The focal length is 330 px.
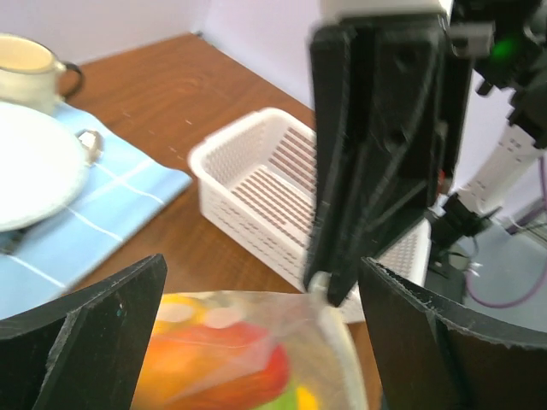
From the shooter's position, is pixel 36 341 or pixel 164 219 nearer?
pixel 36 341

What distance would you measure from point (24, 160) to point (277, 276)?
364mm

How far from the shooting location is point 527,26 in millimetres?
203

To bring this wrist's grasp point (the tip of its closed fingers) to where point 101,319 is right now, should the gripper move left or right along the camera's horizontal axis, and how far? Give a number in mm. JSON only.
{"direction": "left", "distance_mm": 42}

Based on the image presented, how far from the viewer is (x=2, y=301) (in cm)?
31.8

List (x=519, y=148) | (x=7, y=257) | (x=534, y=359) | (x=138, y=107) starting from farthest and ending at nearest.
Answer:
(x=138, y=107) → (x=519, y=148) → (x=7, y=257) → (x=534, y=359)

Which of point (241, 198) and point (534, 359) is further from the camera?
point (241, 198)

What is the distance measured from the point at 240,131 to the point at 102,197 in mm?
215

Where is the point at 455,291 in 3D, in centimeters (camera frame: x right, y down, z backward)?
(34.0, 16.2, -63.9)

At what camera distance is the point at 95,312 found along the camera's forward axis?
9.0cm

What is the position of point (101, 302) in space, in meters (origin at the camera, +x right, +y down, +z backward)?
(-0.050, 0.027, -0.093)

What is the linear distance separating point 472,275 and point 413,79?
70.0 cm

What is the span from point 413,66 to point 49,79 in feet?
1.637

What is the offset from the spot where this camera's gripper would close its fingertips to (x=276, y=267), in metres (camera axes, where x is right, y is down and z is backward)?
(0.004, 0.061, -0.329)

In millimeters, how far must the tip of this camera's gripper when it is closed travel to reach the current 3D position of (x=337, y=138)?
67

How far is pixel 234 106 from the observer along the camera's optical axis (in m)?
0.747

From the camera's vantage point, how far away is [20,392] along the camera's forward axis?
2.56 inches

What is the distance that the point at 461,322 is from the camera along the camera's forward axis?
77 millimetres

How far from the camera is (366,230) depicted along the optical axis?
0.155 m

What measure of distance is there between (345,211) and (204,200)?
1.124 feet

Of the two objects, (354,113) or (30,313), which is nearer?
(30,313)

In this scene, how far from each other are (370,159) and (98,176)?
0.435 meters

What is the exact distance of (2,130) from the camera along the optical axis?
418 mm

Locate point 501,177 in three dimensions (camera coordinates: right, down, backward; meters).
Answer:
(0.357, -0.049, -0.530)

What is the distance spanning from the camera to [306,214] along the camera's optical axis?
1.975 ft

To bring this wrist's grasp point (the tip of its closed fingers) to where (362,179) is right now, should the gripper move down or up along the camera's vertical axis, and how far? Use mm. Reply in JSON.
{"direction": "up", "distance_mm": 37}

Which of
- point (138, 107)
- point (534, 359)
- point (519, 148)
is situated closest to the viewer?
point (534, 359)
